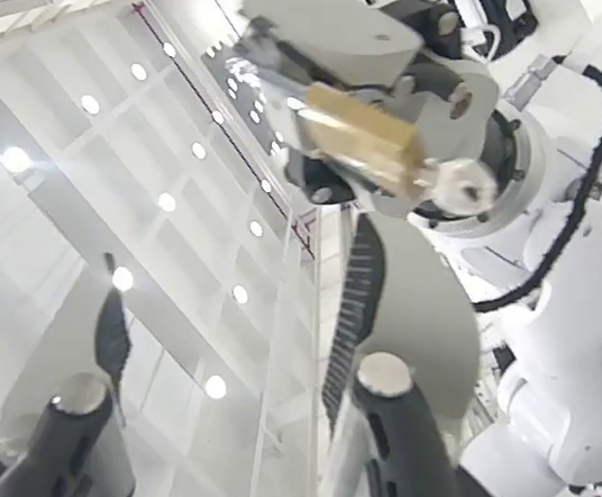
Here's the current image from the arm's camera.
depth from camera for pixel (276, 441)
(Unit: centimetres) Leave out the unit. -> 595.0
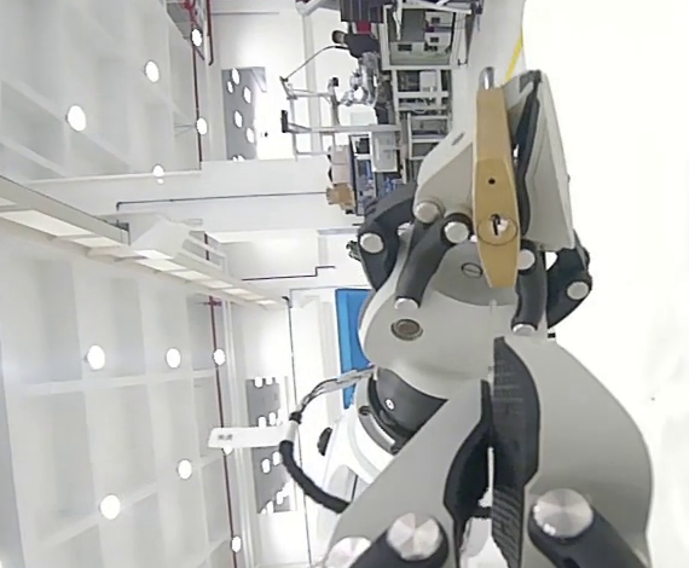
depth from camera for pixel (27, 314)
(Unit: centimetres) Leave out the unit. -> 502.2
